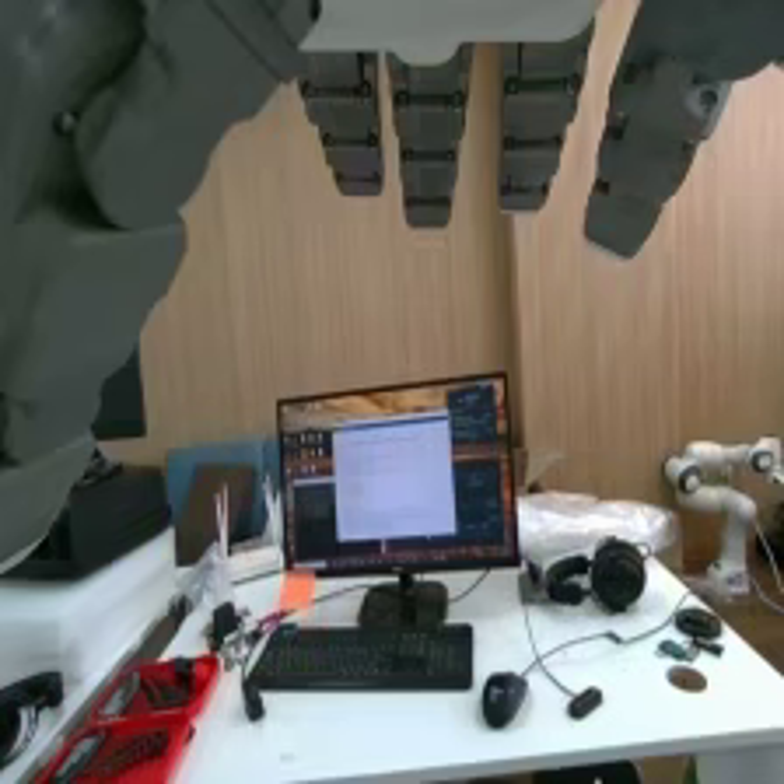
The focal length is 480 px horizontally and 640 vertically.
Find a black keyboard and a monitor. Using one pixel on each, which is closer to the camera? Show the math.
Black keyboard: at (295, 659), depth ≈ 95.7 cm
Monitor: at (407, 484), depth ≈ 107.4 cm
Compare the depths: 95.7 < 107.4
Closer: black keyboard
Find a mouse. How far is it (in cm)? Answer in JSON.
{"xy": [505, 691], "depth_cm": 77.8}
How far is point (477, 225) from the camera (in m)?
2.679
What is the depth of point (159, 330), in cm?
272.0
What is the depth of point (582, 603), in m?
1.034
